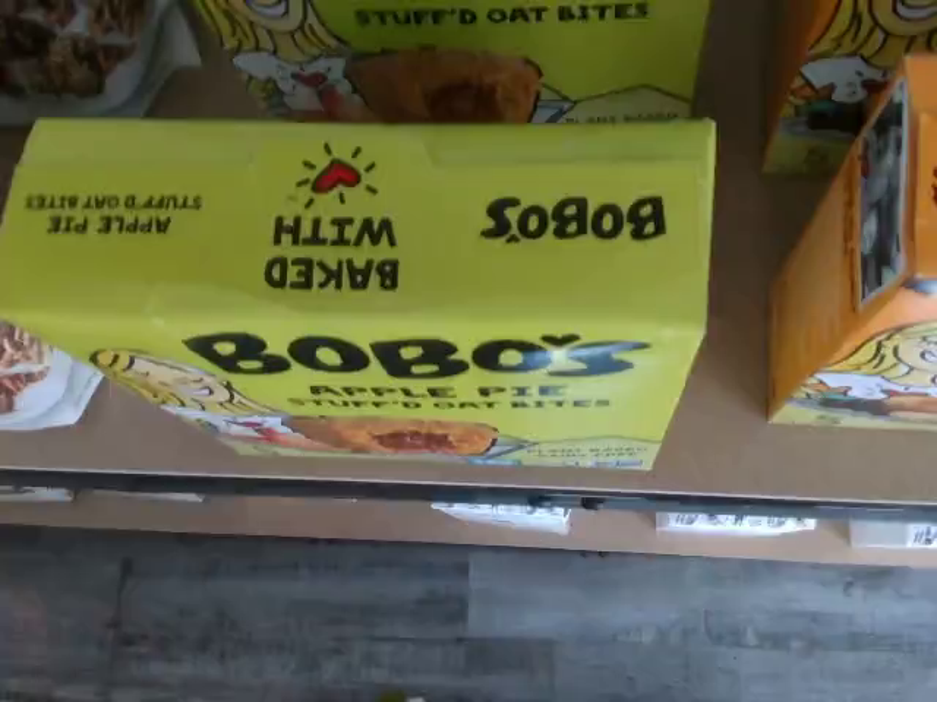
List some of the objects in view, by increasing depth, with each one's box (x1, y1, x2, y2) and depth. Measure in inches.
1. yellow-green snack box: [0, 120, 714, 469], 7.1 in
2. orange snack box: [770, 54, 937, 430], 8.4 in
3. orange snack box: [764, 0, 937, 174], 10.5 in
4. yellow-green snack box: [195, 0, 710, 123], 11.5 in
5. white plastic snack bag: [0, 322, 102, 431], 12.6 in
6. white plastic snack bag: [0, 0, 201, 126], 13.2 in

